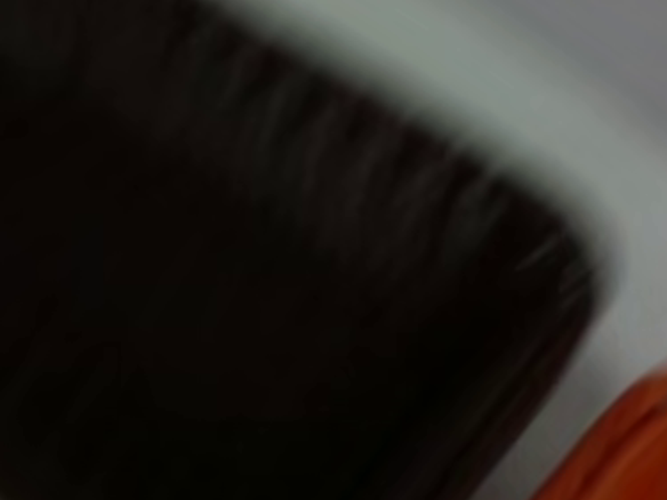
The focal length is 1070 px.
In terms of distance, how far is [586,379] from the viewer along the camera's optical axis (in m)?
0.44

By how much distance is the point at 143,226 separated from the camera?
448 mm

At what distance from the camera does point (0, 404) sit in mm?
391

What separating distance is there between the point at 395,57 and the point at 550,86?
8.1cm

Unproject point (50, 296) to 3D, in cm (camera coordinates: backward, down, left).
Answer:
(-42.1, 1.8, 11.0)

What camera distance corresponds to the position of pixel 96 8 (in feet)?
1.56

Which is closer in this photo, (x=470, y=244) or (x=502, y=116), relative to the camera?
(x=470, y=244)

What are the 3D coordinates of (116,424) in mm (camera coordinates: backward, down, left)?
(-392, 62, 78)

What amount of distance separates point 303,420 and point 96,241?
11.4 cm

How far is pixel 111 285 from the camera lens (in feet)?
1.41

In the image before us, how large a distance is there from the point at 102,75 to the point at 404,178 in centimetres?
14.5

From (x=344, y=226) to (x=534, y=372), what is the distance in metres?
0.11

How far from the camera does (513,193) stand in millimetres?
422

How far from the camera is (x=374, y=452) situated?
399mm

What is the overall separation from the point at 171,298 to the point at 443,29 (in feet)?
0.75

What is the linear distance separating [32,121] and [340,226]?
14.3 cm

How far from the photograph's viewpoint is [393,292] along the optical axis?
0.44 metres

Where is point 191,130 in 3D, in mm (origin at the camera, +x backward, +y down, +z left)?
(-470, -52, 62)

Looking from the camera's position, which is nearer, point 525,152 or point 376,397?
point 376,397

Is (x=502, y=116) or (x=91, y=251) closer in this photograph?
(x=91, y=251)

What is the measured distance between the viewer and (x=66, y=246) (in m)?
0.44
